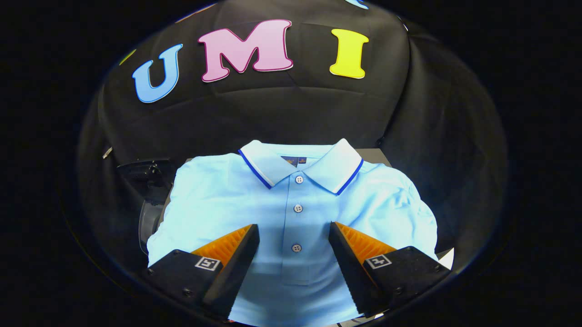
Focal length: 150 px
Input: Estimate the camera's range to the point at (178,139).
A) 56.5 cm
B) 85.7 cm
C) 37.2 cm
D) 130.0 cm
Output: A
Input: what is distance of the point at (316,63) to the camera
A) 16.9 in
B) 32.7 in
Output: A
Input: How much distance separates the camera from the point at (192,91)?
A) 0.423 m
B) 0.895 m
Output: A
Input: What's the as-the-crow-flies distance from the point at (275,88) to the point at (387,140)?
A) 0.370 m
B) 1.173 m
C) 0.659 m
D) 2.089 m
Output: C
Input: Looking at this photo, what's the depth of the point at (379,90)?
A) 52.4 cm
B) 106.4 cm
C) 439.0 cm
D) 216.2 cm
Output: A
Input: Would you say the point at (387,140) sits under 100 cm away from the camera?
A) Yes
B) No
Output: A
